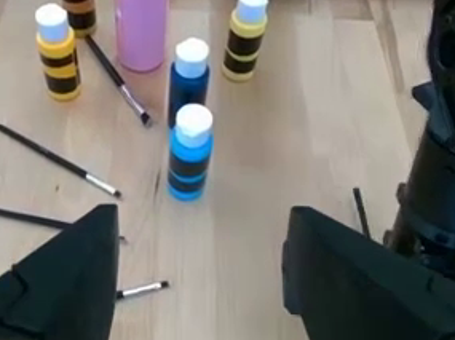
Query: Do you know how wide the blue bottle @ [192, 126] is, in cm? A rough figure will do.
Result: Looks like 3 centimeters.
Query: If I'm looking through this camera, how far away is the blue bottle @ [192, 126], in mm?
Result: 381 millimeters from the camera.
